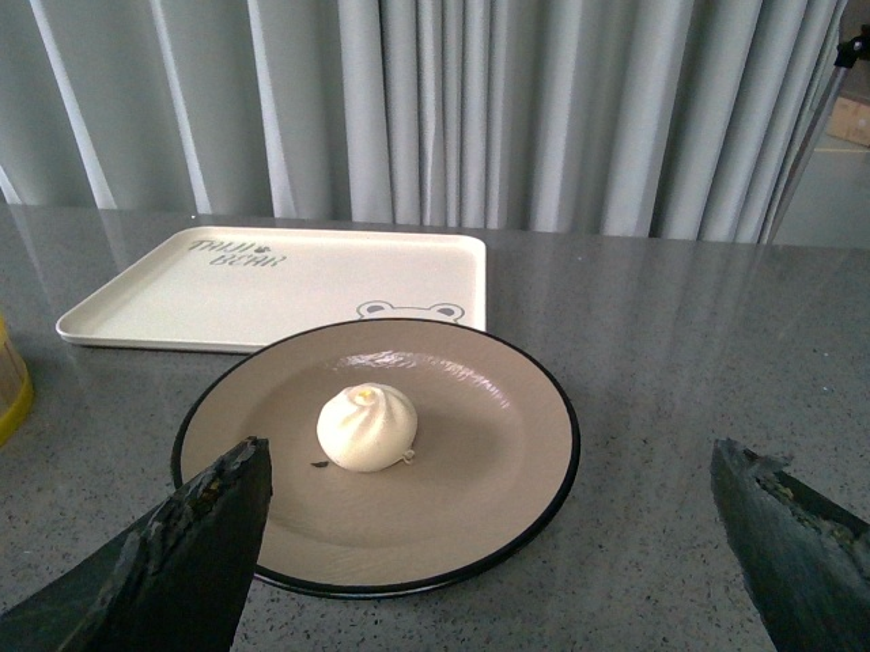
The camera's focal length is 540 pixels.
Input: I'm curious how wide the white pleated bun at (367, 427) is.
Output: about 0.056 m
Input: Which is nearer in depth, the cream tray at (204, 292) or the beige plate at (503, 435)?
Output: the beige plate
